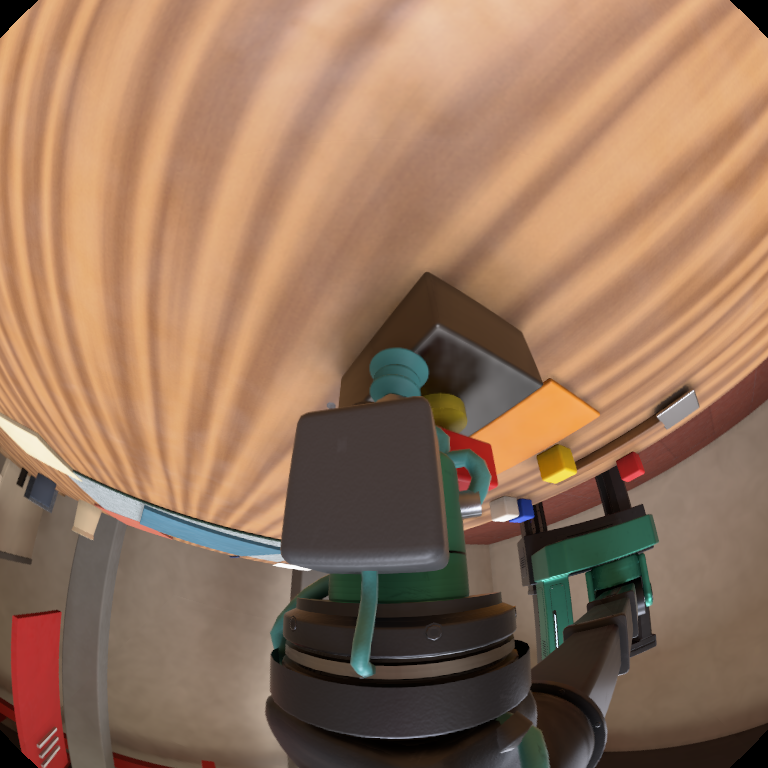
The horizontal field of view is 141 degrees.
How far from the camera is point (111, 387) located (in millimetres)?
204

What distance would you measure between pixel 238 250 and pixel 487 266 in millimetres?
117

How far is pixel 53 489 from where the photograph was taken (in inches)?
24.85

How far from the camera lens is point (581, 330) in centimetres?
16.1

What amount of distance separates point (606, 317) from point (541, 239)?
0.244 ft

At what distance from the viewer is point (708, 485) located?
2.146 meters

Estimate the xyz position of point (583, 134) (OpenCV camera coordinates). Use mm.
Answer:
(80, -100, 78)

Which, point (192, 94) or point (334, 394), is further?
point (334, 394)

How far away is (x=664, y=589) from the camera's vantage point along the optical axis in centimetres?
209.8

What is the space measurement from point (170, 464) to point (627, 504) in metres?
1.286

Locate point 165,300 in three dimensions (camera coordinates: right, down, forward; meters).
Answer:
(-0.124, -0.047, 0.142)

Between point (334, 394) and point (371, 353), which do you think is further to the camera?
point (334, 394)

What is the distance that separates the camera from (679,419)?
0.229 m

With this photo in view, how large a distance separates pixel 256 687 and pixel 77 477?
359.7cm

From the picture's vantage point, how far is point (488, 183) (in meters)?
0.102

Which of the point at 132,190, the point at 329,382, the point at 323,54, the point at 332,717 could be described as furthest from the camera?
the point at 329,382

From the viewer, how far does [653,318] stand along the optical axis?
5.82 inches

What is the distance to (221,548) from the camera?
843 mm

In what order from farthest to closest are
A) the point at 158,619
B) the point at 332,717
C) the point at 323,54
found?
the point at 158,619
the point at 323,54
the point at 332,717

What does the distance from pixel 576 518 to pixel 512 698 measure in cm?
508.1

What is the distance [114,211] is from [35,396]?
14.08 inches

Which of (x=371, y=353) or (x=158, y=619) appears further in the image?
(x=158, y=619)

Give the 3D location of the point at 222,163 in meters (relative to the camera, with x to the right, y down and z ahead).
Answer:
(-0.065, -0.089, 0.092)
